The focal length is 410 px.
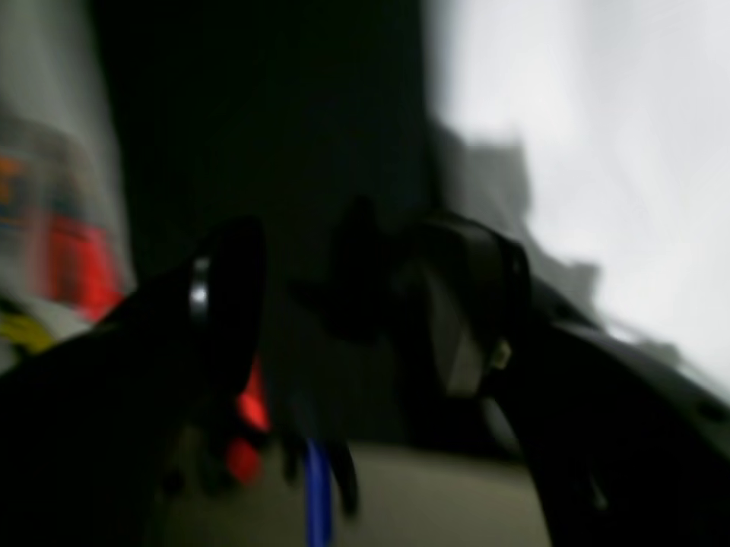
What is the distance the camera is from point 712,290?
15.1 cm

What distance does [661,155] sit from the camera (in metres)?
0.157

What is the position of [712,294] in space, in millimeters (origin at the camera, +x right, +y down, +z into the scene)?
(126, 8, 152)

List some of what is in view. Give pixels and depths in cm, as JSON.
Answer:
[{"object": "white shirt", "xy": [661, 191], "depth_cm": 15.8}]

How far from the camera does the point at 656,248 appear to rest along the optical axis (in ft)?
0.521

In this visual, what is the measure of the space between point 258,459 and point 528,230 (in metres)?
0.209

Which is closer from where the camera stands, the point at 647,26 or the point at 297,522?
the point at 647,26

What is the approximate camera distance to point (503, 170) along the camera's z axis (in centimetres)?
18.4

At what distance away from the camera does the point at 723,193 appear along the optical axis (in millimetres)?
149

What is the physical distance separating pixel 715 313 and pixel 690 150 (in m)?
0.060

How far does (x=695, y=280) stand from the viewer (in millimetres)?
154

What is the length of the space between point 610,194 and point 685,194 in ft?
0.079

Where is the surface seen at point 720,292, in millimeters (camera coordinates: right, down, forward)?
(129, 7, 150)

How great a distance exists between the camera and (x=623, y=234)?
164 millimetres

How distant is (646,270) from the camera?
0.161 m

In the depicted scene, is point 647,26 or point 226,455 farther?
point 226,455

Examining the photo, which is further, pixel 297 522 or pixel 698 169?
pixel 297 522
